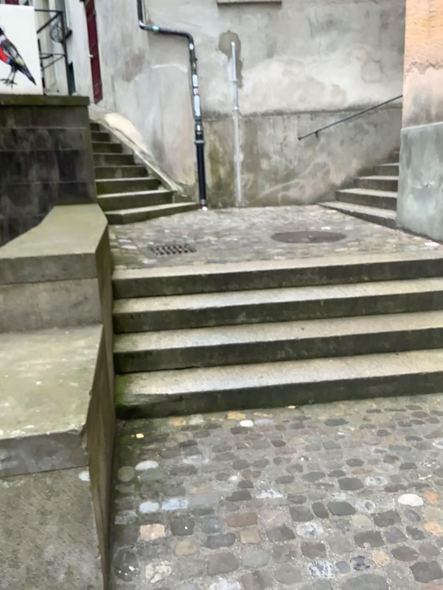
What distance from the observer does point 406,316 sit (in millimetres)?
3336

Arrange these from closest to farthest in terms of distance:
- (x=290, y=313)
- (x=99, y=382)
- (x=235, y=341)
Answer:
(x=99, y=382) < (x=235, y=341) < (x=290, y=313)

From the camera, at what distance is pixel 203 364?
2996mm

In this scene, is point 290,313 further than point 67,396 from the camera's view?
Yes

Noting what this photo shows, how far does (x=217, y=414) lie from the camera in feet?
8.99

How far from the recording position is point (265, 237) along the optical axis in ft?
14.8

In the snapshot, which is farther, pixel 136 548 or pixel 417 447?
pixel 417 447

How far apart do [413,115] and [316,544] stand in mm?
3884

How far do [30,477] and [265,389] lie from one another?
5.46ft

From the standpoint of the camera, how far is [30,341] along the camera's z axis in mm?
2104

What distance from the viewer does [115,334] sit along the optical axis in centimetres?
317

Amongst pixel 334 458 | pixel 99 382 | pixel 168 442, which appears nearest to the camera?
pixel 99 382

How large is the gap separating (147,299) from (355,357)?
1.42 m

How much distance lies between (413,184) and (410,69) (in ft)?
3.30

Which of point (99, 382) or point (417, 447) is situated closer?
point (99, 382)

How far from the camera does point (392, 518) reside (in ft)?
6.27

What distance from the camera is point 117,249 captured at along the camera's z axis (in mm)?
4340

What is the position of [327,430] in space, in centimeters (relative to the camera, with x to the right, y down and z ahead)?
(55, 73, 254)

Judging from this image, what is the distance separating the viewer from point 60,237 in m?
2.60

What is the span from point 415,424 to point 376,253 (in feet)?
5.47

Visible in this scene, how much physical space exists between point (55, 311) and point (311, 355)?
157cm

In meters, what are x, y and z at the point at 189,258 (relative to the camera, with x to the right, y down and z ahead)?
(-0.25, -0.25, 3.99)

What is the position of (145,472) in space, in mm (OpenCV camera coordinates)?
(-341, 836, 2244)
